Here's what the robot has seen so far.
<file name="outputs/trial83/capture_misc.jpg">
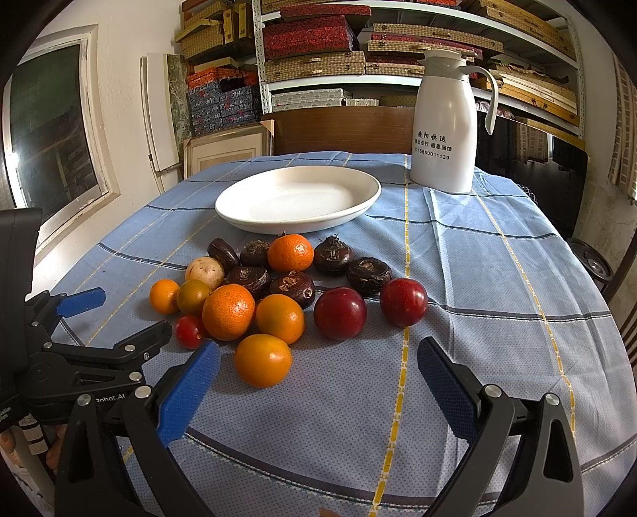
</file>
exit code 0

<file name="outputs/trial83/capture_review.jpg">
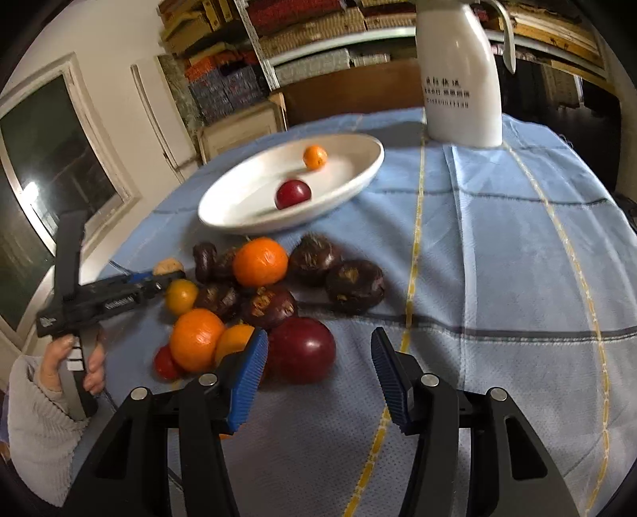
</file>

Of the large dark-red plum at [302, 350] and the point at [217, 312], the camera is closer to the large dark-red plum at [302, 350].
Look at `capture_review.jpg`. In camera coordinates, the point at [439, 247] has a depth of 18.0 cm.
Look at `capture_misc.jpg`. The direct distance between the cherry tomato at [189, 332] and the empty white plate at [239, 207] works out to 25.6 cm.
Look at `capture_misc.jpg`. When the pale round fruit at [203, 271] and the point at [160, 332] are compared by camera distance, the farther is the pale round fruit at [203, 271].
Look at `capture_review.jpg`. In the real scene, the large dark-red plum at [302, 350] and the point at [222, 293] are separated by 10.0 cm, point to point.
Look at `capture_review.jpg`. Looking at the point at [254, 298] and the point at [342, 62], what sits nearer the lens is the point at [254, 298].
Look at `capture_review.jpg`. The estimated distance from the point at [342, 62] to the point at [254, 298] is 123.3 cm.
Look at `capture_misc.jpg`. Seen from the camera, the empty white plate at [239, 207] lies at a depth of 37.7 cm.
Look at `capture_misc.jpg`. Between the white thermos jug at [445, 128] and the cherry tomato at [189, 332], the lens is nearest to the cherry tomato.
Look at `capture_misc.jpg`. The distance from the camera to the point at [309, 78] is 97.0 cm.
